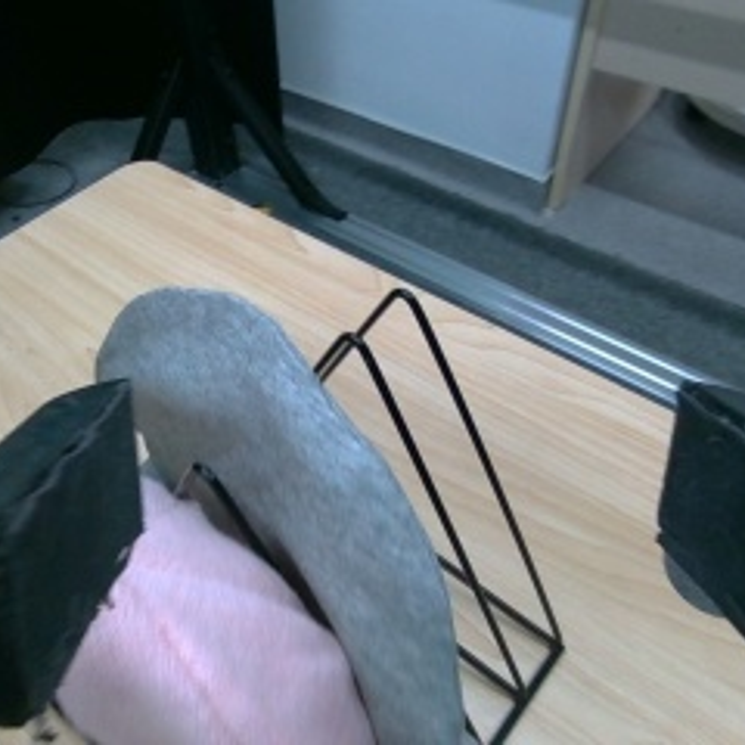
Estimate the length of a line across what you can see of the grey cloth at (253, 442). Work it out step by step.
Real size ≈ 16.6 cm
Edges: (141, 299), (460, 707)
Apparent size = √((460 − 141)² + (707 − 299)²) = 518 px
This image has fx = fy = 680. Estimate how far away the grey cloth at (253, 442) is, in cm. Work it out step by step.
Depth = focal length × real size / apparent size = 680 × 16.6 / 518 = 21.8 cm
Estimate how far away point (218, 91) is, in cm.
145.2
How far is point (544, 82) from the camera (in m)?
1.30
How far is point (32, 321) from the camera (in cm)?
48.3
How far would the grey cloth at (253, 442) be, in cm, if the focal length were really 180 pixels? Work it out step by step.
Depth = focal length × real size / apparent size = 180 × 16.6 / 518 = 5.8 cm
